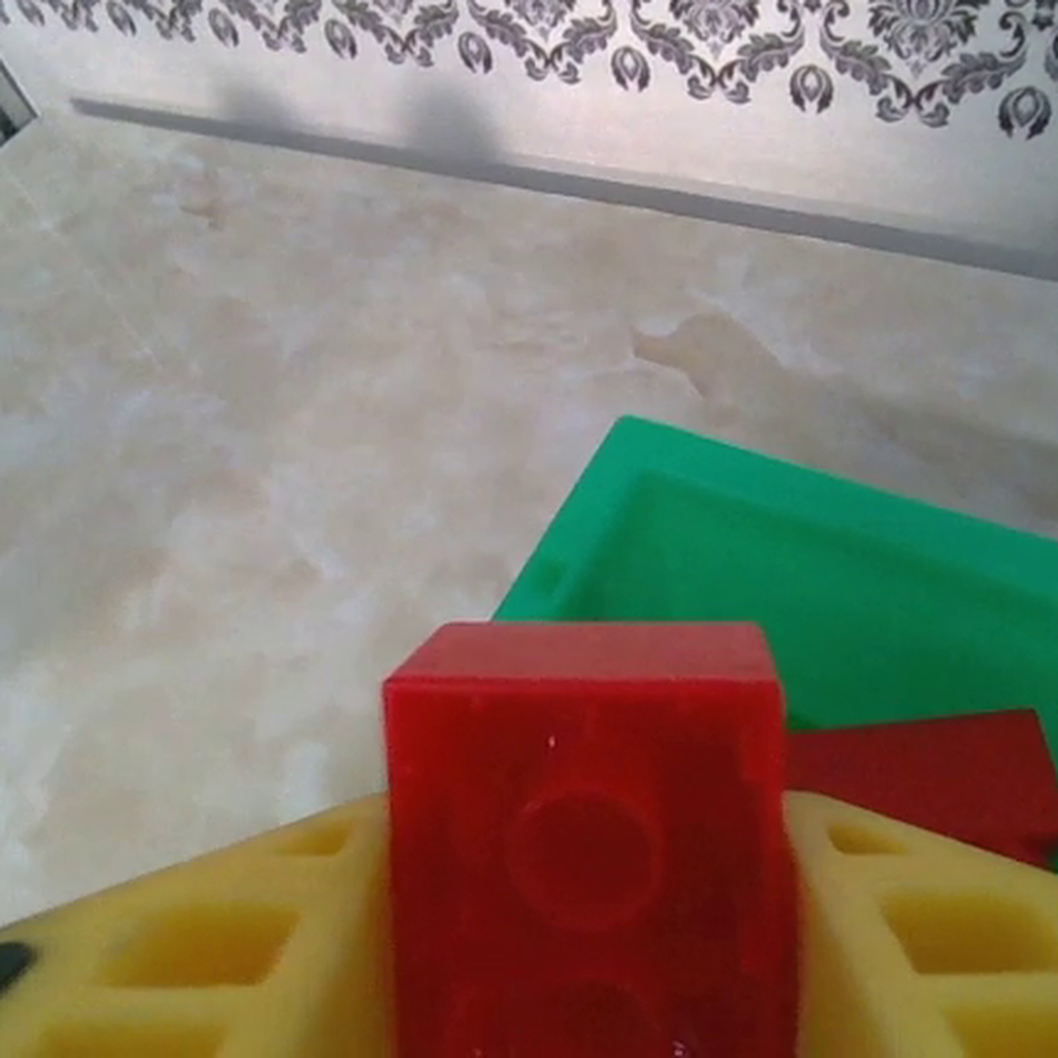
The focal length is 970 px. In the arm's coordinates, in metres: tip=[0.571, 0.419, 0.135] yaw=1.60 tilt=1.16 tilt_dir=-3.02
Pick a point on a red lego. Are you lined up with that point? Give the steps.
Red lego: pixel (585, 740)
Where the gripper would land if it went straight down: (591, 844)
Gap right in the image ≈ 0.004 m
Gap up in the image ≈ 0.000 m
Image right, in the arm's axes = (cos(yaw), sin(yaw)) = (cos(1.60), sin(1.60)) = (-0.029, 1.000)
Image up, in the arm's axes = (-sin(yaw), cos(yaw)) = (-1.000, -0.029)
Move = gap right × image right + gap up × image up = 0.004 × (-0.029, 1.000) + 0.000 × (-1.000, -0.029) = (0.000, 0.004) m
Goal = tip + move = (0.571, 0.419) + (0.000, 0.004) = (0.571, 0.423) m
Length of the move = √(0.000² + 0.004²) = 0.004 m
Lined up (within 0.02 m)? 0.004 < 0.02, so yes
